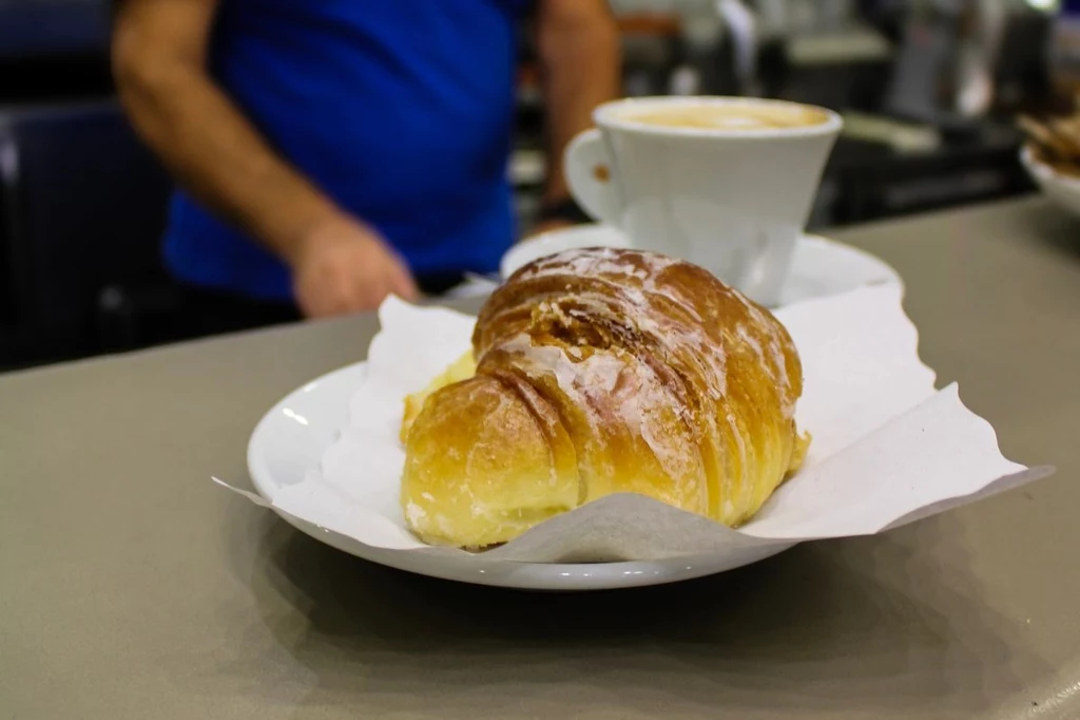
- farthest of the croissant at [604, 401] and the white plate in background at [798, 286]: The white plate in background
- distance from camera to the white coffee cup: 576 millimetres
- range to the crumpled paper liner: 425 millimetres
